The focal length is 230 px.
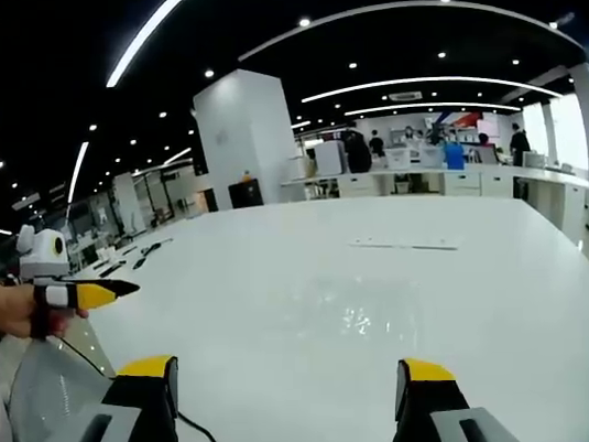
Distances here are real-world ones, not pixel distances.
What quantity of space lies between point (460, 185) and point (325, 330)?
90.62 inches

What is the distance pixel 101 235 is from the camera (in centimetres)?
386.7

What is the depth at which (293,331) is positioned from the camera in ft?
1.058

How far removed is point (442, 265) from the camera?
0.402m

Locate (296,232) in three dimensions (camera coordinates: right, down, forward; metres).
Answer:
(0.008, 0.038, 0.806)

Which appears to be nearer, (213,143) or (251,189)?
(251,189)

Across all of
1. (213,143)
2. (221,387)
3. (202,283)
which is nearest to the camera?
(221,387)

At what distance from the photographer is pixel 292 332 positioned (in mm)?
321

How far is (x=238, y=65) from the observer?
105.74 inches

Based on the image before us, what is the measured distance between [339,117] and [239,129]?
437.6cm

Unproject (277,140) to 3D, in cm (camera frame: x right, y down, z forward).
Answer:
(-22.9, -117.3, 323.1)

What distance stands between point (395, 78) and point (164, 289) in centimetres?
529.1

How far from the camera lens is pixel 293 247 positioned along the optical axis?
26.24 inches

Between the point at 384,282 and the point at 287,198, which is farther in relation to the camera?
the point at 287,198

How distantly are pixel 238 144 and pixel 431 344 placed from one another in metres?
3.126

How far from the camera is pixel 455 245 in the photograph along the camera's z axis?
0.469m

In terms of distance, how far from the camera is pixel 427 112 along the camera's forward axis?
17.244 feet

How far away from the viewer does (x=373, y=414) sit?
0.162m

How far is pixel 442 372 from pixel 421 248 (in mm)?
485

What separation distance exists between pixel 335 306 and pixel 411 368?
295 mm

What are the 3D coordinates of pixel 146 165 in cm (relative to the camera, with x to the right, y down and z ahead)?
(-413.6, -170.1, 553.4)

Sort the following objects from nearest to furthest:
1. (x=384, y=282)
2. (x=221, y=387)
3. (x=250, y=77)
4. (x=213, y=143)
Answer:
(x=221, y=387) < (x=384, y=282) < (x=250, y=77) < (x=213, y=143)

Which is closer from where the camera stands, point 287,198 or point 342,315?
point 342,315
